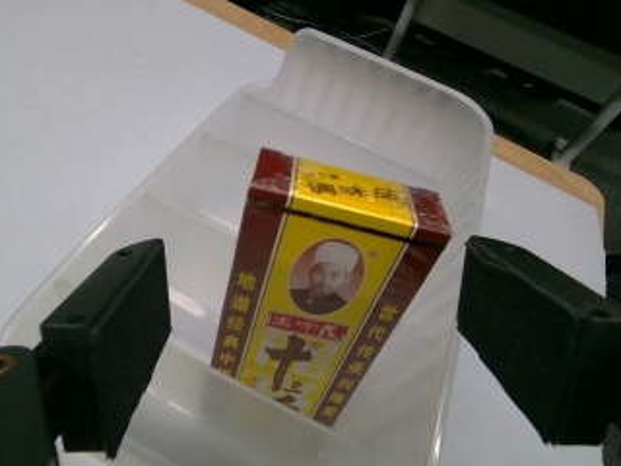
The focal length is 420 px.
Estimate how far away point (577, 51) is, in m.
1.380
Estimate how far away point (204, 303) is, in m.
0.230
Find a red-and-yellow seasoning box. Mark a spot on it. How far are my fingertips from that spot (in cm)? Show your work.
Where the fingertips would meet: pixel (312, 257), depth ≈ 11.2 cm
Red-and-yellow seasoning box: pixel (346, 232), depth ≈ 12.0 cm
Forward = object depth - fingertip depth = 12.0 - 11.2 = 0.8 cm
Right of the fingertips ≈ 1.0 cm
Down from the fingertips ≈ -0.7 cm
Straight-line distance = √(forward² + right² + down²) = √(0.8² + 1.0² + (-0.7)²) = 1.5 cm
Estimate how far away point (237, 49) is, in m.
0.391
